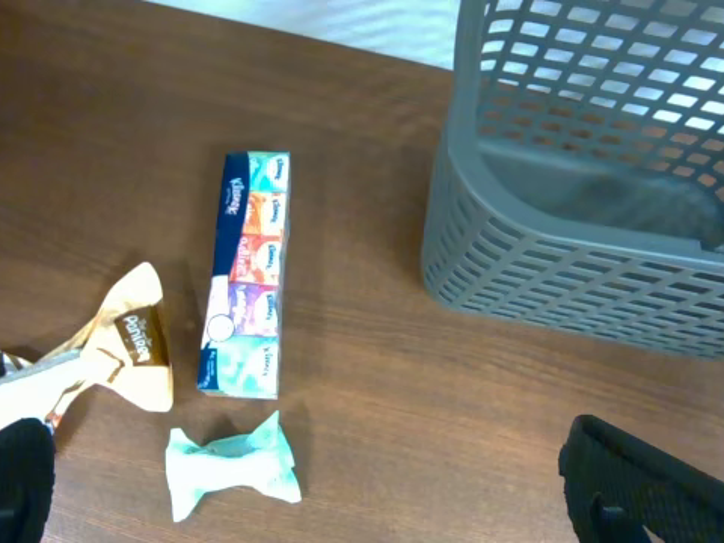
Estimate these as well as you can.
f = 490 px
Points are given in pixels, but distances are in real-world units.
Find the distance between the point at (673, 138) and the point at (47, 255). 0.744 meters
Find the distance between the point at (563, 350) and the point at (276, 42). 0.552 meters
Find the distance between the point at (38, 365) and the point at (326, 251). 0.318 meters
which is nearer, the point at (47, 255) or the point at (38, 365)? The point at (38, 365)
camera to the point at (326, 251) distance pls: 0.572 meters
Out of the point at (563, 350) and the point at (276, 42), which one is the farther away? The point at (276, 42)
